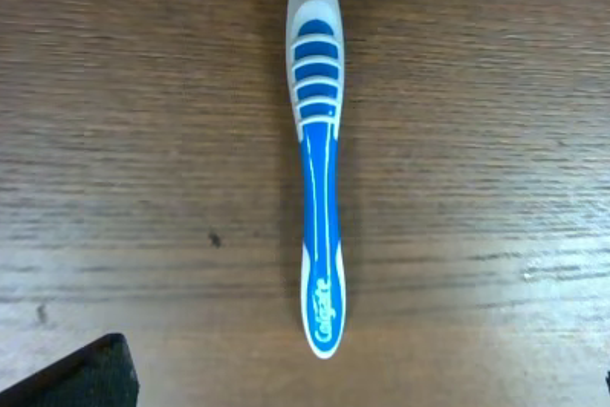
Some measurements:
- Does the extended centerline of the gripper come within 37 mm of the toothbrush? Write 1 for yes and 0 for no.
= 0
